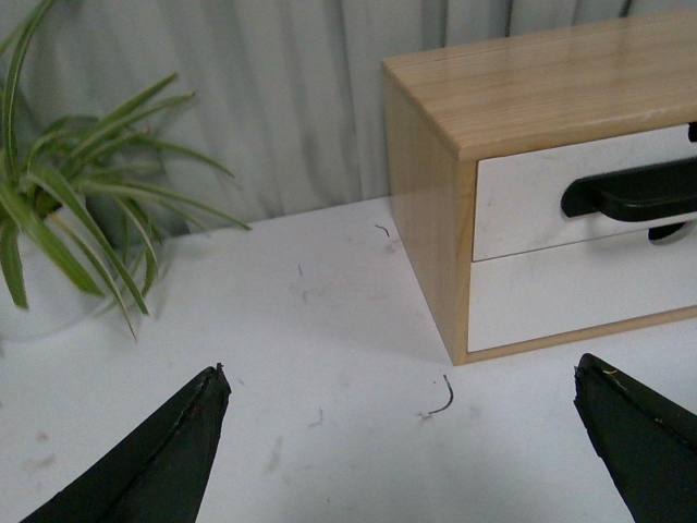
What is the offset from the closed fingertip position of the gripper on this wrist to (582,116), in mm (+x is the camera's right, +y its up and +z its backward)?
(137, 116, -168)

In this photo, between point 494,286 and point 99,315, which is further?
point 99,315

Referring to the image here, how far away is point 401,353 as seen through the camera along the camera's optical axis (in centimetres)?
40.5

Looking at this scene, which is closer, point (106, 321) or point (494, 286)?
point (494, 286)

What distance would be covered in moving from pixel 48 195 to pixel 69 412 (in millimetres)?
208

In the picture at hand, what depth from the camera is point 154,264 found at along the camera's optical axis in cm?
53.6

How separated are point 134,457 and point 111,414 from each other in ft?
1.264

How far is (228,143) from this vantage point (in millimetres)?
547

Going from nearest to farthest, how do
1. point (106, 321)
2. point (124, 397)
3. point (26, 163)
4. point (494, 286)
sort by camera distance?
1. point (494, 286)
2. point (124, 397)
3. point (26, 163)
4. point (106, 321)

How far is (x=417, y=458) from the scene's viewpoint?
323 mm

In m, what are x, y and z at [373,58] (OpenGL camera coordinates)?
(0.028, 0.240, -0.496)

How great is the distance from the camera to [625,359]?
0.364 metres

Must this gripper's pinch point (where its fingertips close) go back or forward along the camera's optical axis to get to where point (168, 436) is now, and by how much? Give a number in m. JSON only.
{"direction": "back", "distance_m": 0.026}

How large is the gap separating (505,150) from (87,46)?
0.453m

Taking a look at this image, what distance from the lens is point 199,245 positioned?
0.607 metres

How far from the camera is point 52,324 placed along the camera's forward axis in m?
0.483

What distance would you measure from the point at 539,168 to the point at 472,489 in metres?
0.221

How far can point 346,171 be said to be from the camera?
595mm

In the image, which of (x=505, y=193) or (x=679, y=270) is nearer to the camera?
(x=505, y=193)

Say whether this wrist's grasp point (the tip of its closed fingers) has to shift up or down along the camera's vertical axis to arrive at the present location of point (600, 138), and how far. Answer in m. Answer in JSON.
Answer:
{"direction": "up", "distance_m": 0.101}

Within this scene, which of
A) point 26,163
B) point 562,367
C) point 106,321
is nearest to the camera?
point 562,367

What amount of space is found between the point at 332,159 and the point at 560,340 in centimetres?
35.6

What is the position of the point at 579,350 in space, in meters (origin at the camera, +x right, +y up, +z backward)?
(0.202, -0.072, -0.377)

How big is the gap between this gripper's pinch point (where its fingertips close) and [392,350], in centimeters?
31.5

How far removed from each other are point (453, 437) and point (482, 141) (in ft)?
0.716

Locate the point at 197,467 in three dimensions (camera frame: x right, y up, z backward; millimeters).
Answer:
(-30, -40, -86)

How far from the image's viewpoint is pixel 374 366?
39.8 centimetres
